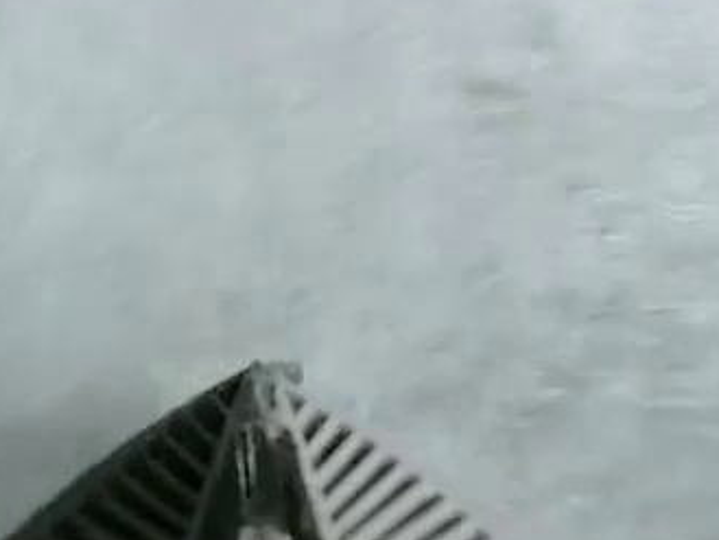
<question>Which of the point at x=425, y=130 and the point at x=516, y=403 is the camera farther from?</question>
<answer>The point at x=425, y=130</answer>
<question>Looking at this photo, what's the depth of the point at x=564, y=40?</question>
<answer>34.4 cm</answer>
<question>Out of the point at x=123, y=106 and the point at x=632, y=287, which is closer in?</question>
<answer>The point at x=632, y=287</answer>
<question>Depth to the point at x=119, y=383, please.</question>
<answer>27.9 cm</answer>
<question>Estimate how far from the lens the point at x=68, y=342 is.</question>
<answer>29.0 cm</answer>
